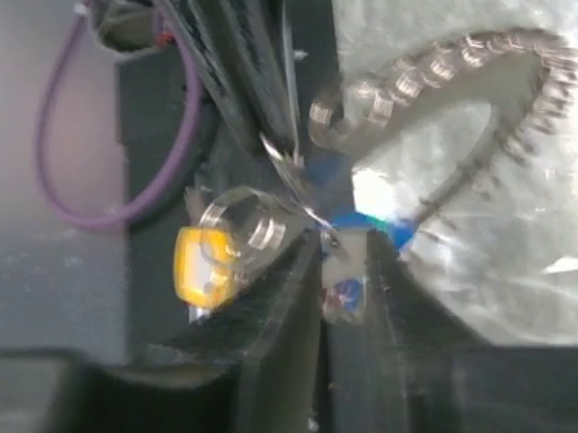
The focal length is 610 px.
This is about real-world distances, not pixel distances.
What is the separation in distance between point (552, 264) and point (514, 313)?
0.113 ft

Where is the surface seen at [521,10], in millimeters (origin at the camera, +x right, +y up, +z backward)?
(145, 129, -357)

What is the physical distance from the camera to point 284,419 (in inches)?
3.38

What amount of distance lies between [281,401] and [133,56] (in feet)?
1.346

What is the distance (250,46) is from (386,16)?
29.2 centimetres

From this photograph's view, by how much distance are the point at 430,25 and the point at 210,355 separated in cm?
34.5

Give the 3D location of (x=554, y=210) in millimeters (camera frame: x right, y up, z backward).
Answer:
(148, 3, -325)

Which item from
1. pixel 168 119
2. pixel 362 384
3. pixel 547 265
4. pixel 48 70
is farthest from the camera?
pixel 48 70

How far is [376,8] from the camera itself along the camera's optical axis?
15.54 inches

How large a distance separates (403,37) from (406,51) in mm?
11

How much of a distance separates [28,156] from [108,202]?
0.085m

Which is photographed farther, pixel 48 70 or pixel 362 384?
pixel 48 70

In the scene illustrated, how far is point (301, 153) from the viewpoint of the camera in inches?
5.84

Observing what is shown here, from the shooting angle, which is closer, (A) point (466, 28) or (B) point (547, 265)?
(B) point (547, 265)

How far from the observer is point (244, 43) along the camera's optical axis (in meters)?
0.125

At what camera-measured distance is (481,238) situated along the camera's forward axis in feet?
1.106

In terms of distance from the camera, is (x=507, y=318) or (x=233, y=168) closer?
(x=507, y=318)

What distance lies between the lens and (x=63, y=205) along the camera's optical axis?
443 millimetres

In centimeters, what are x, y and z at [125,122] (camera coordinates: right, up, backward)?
(-11.4, 6.7, -44.0)

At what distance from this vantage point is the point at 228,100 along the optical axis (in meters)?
0.133

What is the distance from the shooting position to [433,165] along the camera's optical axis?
0.357m

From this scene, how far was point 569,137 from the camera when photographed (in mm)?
330

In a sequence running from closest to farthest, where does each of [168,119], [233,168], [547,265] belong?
[547,265] < [233,168] < [168,119]
